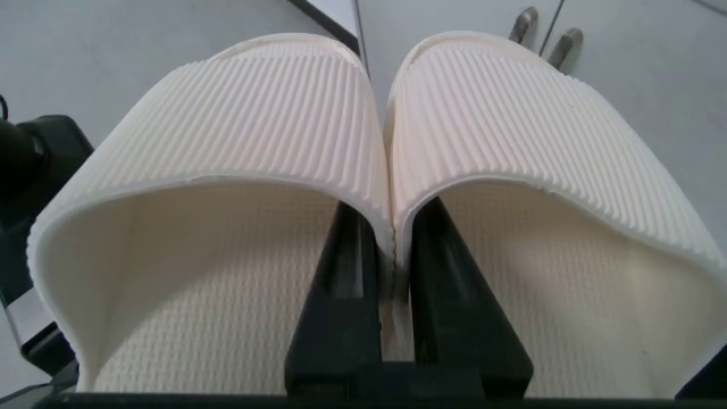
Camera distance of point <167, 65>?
138.1 centimetres
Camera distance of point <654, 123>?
29.0 centimetres
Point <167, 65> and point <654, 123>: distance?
151.9 centimetres
